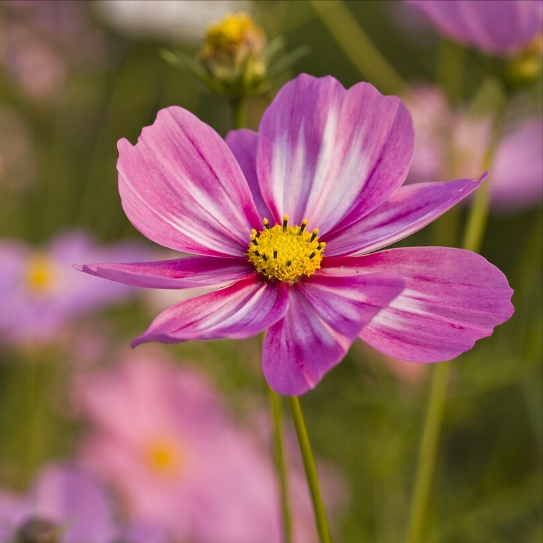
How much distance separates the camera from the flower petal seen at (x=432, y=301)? 20.3cm.
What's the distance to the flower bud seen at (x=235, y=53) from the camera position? 24.8cm.
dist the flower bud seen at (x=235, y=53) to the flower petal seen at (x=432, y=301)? 7.4cm.
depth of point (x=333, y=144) 22.2cm.
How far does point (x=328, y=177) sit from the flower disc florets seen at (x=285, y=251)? 1.9cm.
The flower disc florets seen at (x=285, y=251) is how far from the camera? 21.8cm.
